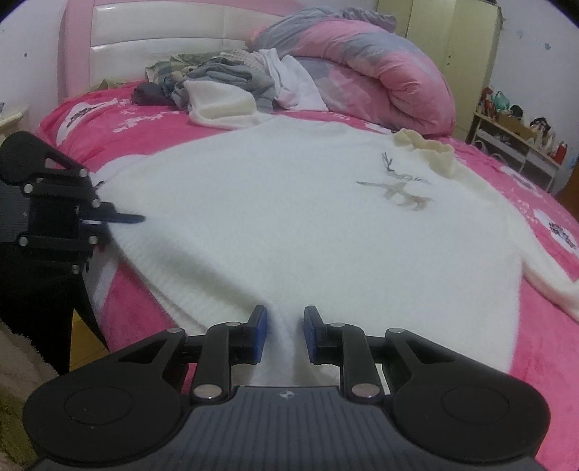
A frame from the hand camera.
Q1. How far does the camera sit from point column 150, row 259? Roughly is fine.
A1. 7 inches or so.

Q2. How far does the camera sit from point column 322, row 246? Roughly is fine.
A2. 8 inches or so.

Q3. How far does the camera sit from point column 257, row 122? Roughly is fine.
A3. 18 inches or so.

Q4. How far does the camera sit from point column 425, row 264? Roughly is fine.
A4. 8 inches or so.

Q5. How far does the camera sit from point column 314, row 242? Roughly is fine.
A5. 8 inches or so.

